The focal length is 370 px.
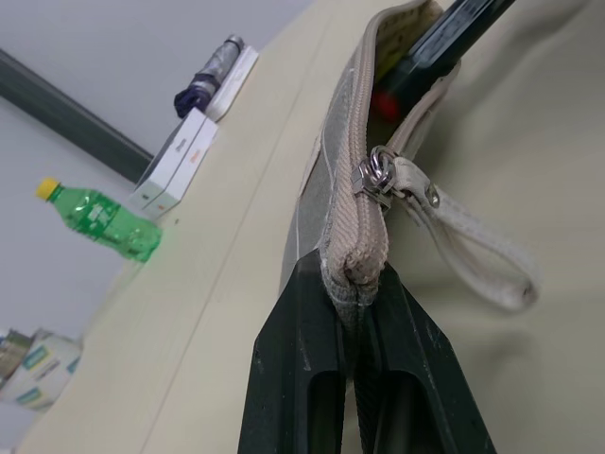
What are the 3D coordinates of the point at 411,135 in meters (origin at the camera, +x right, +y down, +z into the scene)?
(0.043, -0.036, 0.145)

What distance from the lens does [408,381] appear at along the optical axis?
0.201 ft

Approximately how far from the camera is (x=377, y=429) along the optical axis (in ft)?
0.22

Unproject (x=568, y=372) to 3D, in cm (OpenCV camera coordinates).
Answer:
(7.0, 3.8, 9.7)

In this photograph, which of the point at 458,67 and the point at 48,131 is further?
the point at 48,131

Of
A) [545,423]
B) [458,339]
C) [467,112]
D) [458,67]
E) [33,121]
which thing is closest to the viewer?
[545,423]

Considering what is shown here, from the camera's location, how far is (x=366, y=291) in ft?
0.23

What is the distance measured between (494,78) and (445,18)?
2.31 inches

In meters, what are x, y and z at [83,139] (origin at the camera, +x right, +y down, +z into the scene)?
(-0.503, -0.205, 0.857)

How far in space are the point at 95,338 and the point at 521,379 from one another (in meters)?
0.50

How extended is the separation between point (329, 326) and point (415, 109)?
0.11 meters

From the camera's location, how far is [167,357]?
0.969 ft

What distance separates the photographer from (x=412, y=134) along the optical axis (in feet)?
0.48

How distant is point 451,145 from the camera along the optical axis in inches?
7.31

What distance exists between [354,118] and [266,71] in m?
0.58

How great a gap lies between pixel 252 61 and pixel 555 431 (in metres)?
0.75

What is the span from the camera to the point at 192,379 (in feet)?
0.82

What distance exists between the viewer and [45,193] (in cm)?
44.4

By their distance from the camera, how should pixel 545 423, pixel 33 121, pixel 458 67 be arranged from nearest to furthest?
pixel 545 423 < pixel 458 67 < pixel 33 121

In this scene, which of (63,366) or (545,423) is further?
(63,366)

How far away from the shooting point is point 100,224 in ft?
1.51

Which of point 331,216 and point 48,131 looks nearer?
point 331,216

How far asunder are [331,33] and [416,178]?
17.65 inches
